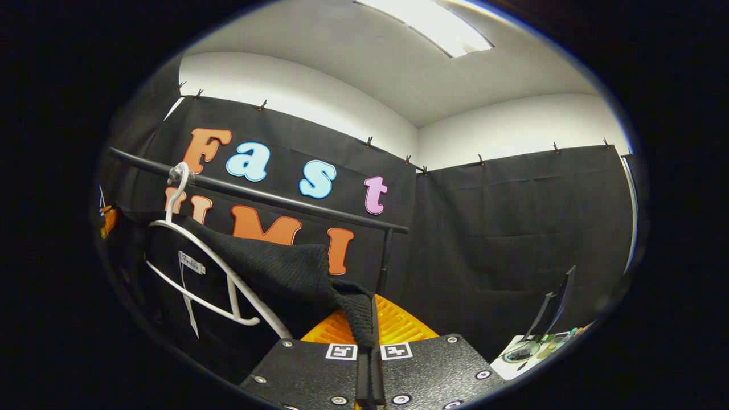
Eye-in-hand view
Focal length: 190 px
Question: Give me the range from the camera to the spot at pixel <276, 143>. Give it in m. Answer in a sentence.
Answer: From where the picture was taken, the spot at pixel <276, 143> is about 0.934 meters away.

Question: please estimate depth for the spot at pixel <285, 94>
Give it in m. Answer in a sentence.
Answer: The depth of the spot at pixel <285, 94> is 1.339 meters.

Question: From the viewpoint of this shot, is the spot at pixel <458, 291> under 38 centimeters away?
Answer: No.

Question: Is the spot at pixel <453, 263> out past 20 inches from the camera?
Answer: Yes.

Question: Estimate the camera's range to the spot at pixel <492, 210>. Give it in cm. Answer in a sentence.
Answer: The spot at pixel <492, 210> appears at a camera distance of 95.7 centimeters.

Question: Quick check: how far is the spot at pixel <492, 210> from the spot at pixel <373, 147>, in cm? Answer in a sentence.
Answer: The estimated distance from the spot at pixel <373, 147> to the spot at pixel <492, 210> is 100.5 centimeters.

